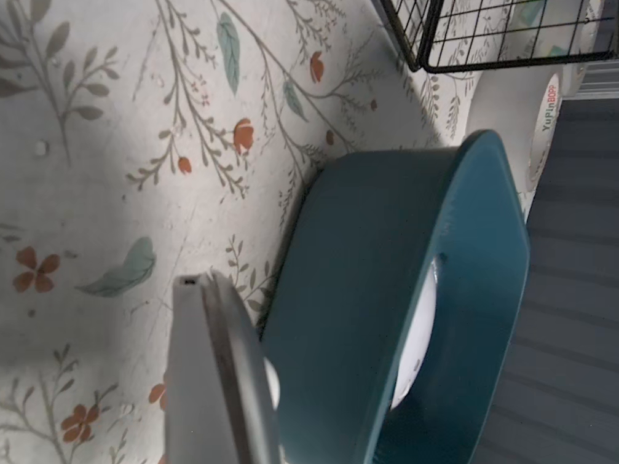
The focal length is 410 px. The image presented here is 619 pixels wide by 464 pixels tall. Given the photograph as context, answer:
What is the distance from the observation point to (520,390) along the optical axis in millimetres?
737

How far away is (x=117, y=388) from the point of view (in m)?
0.123

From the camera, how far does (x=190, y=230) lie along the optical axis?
14.2 centimetres

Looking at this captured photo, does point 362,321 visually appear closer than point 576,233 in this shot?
Yes

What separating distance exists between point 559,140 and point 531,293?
0.781ft

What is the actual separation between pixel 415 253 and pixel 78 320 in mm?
110

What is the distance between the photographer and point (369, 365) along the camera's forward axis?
0.474 feet

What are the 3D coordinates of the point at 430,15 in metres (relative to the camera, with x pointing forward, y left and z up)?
(0.265, -0.063, 0.111)

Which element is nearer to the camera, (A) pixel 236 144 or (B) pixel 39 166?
(B) pixel 39 166

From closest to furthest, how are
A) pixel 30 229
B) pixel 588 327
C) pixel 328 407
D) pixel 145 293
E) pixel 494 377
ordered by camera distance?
pixel 30 229 < pixel 145 293 < pixel 328 407 < pixel 494 377 < pixel 588 327

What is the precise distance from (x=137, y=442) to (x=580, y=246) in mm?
773

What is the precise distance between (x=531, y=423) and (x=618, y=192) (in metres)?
0.353

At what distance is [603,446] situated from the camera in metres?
0.674

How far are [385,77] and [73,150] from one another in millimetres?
184

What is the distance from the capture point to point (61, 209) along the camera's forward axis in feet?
0.332

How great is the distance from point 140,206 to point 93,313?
3.4 cm

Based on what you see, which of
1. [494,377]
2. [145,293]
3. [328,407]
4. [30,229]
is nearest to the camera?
[30,229]

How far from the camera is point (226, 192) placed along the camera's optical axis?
15.5cm

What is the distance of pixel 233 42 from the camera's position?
14.7 cm

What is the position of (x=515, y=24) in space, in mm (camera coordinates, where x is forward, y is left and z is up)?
(431, -171, 165)

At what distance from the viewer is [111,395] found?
122 millimetres

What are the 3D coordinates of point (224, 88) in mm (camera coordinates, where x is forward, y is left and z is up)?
(146, 30, 46)

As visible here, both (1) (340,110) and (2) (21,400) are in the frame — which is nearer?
(2) (21,400)
